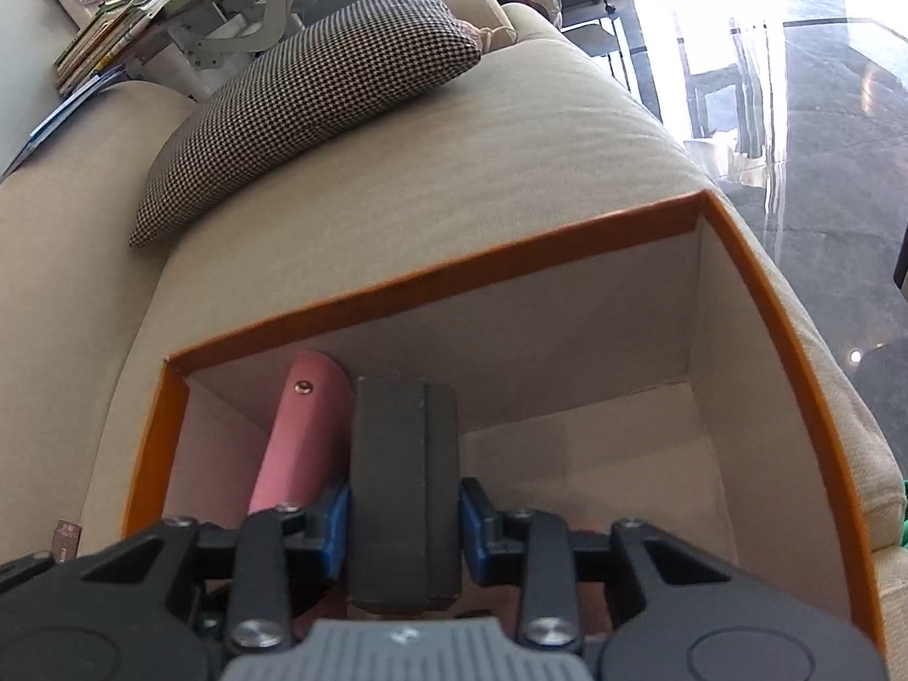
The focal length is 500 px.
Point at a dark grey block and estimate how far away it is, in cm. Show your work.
Location: (404, 476)
Edges: (350, 495), (459, 495)
Size in pixels = 459 - 350 = 109 px
Real size ≈ 2.8 cm
Distance = focal length × real size / size in pixels = 500 × 2.8 / 109 = 12.8 cm
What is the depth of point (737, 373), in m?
0.135
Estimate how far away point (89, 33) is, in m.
0.735
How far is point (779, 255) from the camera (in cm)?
67.1
